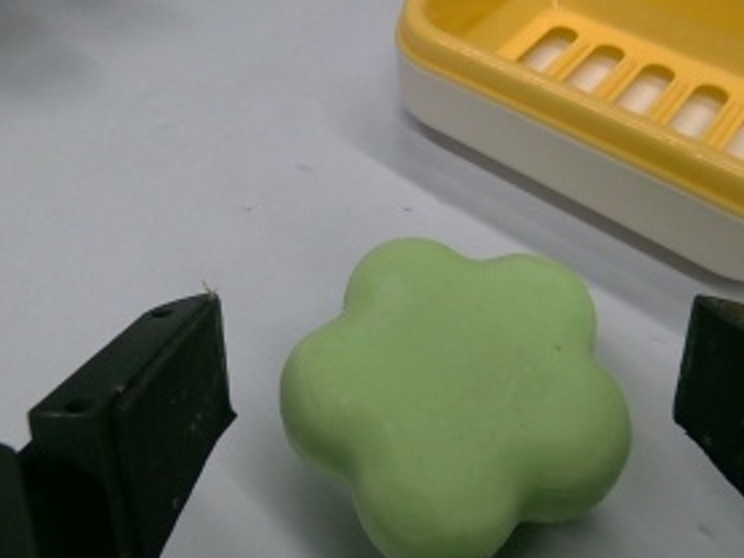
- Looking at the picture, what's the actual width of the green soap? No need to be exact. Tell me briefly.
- Around 6 cm, I'd say.
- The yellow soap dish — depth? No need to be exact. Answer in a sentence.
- I'd estimate 18 cm.
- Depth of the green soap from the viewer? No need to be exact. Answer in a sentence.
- That's 10 cm.
